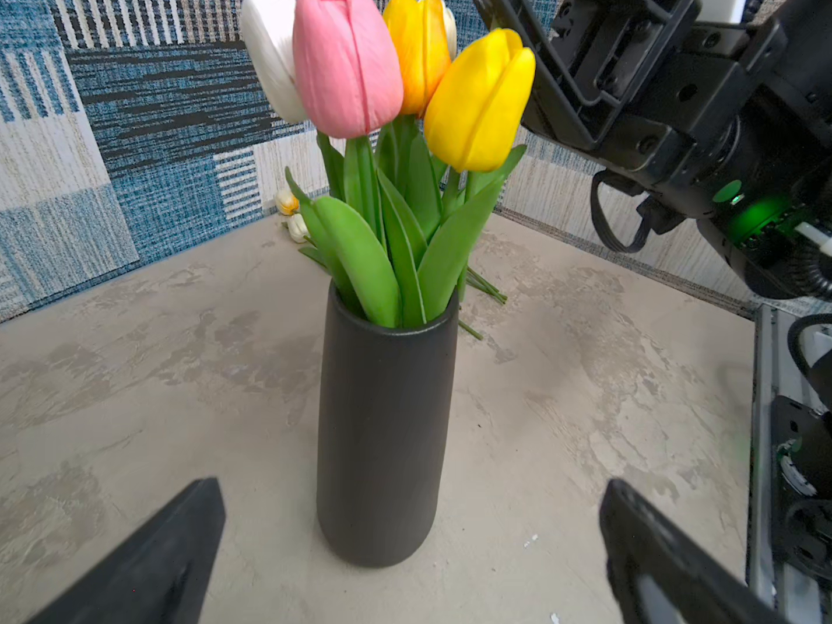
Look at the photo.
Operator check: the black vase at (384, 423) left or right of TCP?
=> My answer: left.
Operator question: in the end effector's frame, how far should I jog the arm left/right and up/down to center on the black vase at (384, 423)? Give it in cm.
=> Move the gripper 1.0 centimeters to the left and 7.2 centimeters down.
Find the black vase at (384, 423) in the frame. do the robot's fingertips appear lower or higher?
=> The robot's fingertips are lower in the frame.
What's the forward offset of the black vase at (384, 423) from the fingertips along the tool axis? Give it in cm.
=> I'd say 9.3 centimeters.
